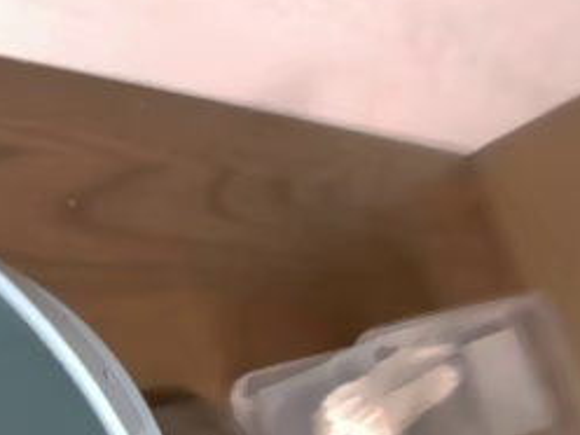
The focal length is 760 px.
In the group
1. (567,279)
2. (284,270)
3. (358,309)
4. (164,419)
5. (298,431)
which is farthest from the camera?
(567,279)

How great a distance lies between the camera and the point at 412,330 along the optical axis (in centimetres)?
49.6

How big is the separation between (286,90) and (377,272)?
0.601 feet

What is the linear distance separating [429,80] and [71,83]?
370 millimetres

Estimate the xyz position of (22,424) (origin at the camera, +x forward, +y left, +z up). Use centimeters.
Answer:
(11.1, 4.1, -3.2)

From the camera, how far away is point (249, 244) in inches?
22.45

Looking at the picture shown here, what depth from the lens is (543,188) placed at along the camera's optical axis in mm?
959

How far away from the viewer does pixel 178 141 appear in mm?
562

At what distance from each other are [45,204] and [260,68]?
0.234m

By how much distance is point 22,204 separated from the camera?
42.0 cm

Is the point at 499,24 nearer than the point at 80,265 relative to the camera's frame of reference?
No

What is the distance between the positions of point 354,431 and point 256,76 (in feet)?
0.928

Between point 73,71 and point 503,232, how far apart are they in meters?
0.631

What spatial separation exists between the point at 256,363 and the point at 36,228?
0.592 ft

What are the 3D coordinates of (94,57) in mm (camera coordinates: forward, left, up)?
(505, 131, 106)

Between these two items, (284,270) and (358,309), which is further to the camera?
(358,309)

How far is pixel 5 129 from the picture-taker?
0.437 m

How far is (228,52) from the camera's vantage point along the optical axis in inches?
22.24

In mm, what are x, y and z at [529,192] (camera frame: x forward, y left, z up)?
(969, -283, 27)

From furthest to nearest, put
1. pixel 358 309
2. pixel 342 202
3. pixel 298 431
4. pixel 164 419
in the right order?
1. pixel 342 202
2. pixel 358 309
3. pixel 298 431
4. pixel 164 419

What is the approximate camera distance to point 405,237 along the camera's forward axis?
30.66 inches

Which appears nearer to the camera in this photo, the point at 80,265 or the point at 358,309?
the point at 80,265

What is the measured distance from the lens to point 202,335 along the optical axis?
1.596ft
